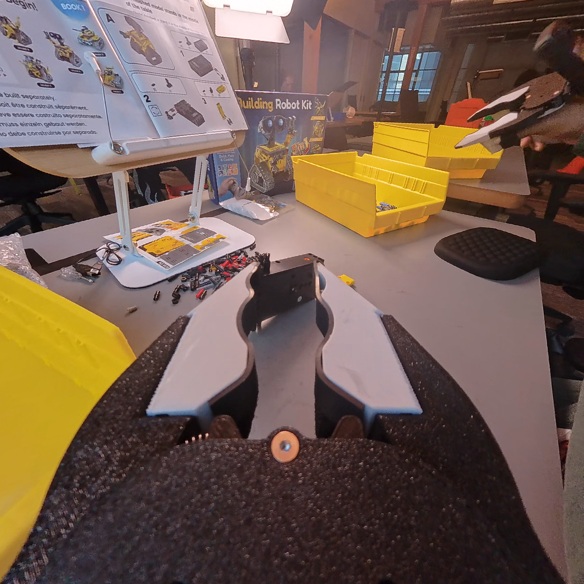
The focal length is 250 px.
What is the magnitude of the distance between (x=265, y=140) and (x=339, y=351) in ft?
2.071

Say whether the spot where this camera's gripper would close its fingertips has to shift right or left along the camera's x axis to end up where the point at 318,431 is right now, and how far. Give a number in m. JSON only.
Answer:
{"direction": "right", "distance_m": 0.020}

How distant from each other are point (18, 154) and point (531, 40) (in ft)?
24.129

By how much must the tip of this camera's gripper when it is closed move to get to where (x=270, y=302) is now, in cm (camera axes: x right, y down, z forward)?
(-2.3, 2.5, 11.0)

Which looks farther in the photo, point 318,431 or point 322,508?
point 318,431

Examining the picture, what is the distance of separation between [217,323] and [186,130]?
338 millimetres

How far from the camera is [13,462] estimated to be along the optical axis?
0.170 m

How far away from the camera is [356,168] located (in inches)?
27.03

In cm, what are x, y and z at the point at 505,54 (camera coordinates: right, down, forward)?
(387.0, -429.9, 443.7)

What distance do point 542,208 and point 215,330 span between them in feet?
13.136

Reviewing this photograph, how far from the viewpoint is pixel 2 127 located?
19.2 centimetres

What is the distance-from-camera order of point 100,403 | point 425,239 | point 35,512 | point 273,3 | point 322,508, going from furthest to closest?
point 273,3 > point 425,239 > point 35,512 > point 100,403 > point 322,508

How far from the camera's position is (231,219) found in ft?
1.757

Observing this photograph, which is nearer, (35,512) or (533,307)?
(35,512)

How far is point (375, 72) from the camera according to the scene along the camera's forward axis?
4662 mm

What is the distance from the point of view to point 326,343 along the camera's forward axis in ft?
0.273

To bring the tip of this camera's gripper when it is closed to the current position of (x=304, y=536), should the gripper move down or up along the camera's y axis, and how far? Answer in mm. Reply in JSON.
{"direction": "down", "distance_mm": 55}

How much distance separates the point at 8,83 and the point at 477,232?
63.9 cm

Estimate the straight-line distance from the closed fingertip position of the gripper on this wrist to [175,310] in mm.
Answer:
209

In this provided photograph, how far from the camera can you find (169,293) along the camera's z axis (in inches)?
12.83

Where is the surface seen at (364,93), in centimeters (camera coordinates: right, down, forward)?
(138.2, -378.7, 466.8)

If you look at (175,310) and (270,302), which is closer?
(270,302)

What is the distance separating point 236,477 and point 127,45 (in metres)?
0.417

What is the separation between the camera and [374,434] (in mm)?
65

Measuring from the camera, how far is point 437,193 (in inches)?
20.44

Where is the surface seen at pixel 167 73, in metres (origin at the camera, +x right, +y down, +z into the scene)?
(-0.156, -0.273, 0.307)

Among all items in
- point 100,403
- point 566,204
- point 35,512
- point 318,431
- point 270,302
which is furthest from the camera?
point 566,204
